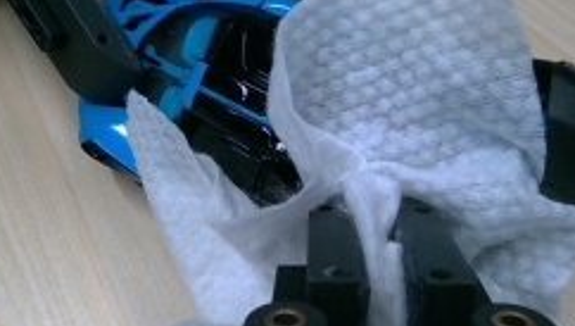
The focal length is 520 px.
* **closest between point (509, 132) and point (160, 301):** Point (509, 132).
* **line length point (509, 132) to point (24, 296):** 131 mm.
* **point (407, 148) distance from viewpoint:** 110 mm.
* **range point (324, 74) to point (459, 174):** 35 mm.
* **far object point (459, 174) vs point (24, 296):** Point (24, 296).
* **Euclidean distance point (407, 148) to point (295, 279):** 41 mm.
